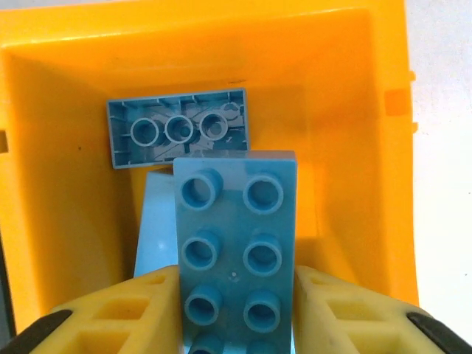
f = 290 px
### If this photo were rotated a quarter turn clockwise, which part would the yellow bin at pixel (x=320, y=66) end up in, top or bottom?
bottom

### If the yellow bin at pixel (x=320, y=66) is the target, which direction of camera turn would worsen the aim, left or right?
left

